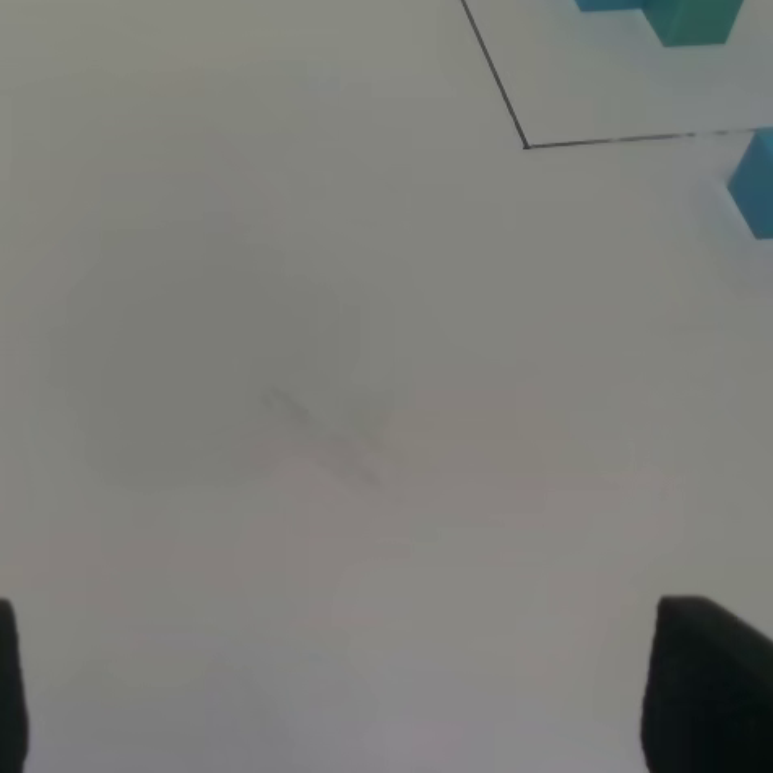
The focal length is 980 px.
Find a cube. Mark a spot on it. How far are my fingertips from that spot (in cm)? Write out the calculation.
Where the fingertips would meet: pixel (344, 629), depth ≈ 12.4 cm
Cube: pixel (686, 18), depth ≈ 59.1 cm
Ahead = object depth - fingertip depth = 59.1 - 12.4 = 46.7 cm
Right of the fingertips ≈ 21.6 cm
Down from the fingertips ≈ -25.1 cm
Straight-line distance = √(ahead² + right² + down²) = √(46.7² + 21.6² + (-25.1)²) = 57.2 cm
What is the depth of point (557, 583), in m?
0.382
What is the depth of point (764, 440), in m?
0.434
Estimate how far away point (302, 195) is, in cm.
49.3
